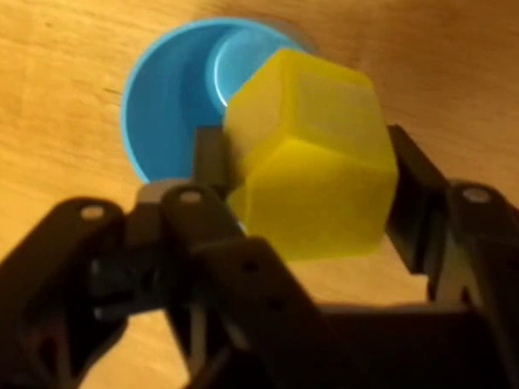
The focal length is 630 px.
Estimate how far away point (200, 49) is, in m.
0.279
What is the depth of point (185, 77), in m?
0.279
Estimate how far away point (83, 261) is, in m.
0.105
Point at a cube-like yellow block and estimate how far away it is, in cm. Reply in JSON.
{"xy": [311, 146], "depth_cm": 13.6}
